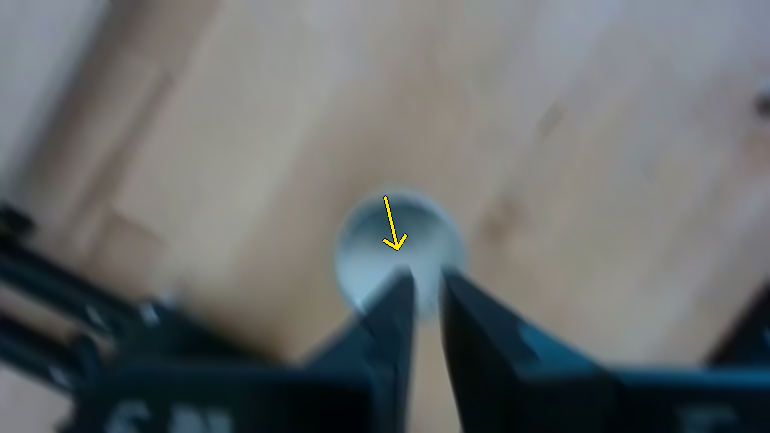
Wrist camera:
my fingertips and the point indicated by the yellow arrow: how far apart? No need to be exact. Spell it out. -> Nine centimetres.
